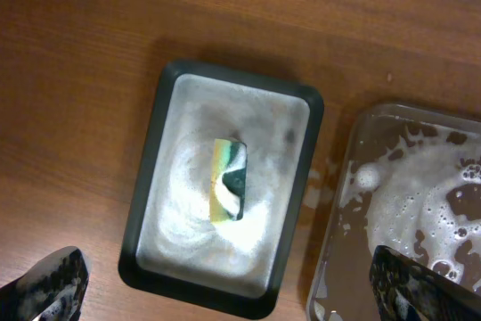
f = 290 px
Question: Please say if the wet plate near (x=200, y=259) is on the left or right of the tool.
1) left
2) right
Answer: 1

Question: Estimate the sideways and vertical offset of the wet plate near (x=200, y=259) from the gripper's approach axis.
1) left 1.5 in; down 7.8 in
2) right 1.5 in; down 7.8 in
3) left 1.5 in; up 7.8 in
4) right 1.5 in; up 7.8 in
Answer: 1

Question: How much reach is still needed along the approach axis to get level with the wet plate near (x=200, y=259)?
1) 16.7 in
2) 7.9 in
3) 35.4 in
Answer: 2

